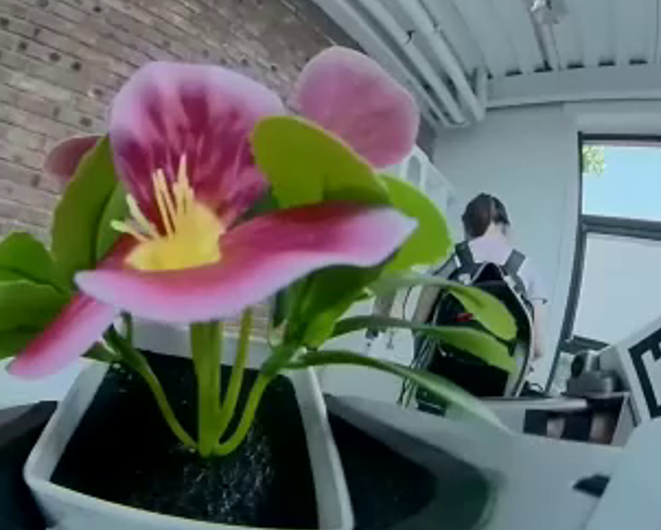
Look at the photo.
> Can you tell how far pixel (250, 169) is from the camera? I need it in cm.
approx. 7.7cm
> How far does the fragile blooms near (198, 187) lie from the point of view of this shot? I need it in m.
approx. 0.073m
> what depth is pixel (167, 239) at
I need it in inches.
approx. 2.8in
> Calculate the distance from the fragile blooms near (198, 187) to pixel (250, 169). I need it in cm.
approx. 1.4cm
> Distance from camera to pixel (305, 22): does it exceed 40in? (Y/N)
Y
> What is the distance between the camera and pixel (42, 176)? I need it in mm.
approx. 726mm
